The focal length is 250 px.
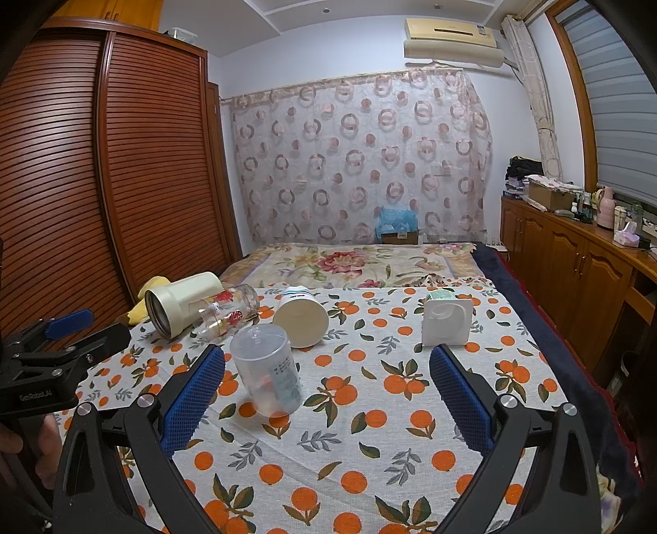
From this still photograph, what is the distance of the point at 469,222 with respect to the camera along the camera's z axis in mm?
1910

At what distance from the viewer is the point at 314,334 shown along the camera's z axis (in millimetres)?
321

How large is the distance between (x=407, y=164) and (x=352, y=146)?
1.597 ft

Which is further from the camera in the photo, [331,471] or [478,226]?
[478,226]

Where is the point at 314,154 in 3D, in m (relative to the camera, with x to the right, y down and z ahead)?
(-0.112, -1.069, 2.030)

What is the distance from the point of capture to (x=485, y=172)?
5.696 ft

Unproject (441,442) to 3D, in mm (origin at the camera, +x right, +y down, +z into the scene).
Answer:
(100, 145, 170)

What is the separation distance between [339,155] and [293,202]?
0.60 metres

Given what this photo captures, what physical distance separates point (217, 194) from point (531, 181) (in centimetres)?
212.1

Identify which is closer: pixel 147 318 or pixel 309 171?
pixel 147 318

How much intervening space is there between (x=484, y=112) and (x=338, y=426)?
2.42 m

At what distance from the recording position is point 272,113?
1.92 m

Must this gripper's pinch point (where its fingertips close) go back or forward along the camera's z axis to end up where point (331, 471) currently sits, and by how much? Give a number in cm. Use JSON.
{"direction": "forward", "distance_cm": 3.4}

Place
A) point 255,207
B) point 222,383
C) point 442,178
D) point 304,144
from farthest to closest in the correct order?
point 255,207 > point 304,144 > point 442,178 > point 222,383

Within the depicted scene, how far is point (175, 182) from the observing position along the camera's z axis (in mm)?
1004

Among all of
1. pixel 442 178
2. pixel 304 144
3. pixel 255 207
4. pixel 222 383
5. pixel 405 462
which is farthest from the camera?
pixel 255 207

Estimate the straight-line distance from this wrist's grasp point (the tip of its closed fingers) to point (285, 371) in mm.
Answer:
104

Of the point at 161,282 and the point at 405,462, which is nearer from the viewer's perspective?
the point at 405,462

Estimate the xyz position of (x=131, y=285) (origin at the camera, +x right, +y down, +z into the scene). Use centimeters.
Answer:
(-77.6, 3.5, 78.0)

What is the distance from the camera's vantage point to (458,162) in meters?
1.75

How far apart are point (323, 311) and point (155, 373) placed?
0.26 meters

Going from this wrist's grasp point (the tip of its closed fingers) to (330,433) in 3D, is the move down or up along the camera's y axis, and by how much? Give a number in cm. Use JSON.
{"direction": "down", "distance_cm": 10.8}

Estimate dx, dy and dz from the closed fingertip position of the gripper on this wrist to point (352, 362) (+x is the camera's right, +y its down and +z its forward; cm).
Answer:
(2.9, 6.5, 16.0)

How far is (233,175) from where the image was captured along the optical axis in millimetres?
2215

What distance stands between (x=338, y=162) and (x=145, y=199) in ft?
5.29

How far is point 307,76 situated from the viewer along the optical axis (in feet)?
5.71

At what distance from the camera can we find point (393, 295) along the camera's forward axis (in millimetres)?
425
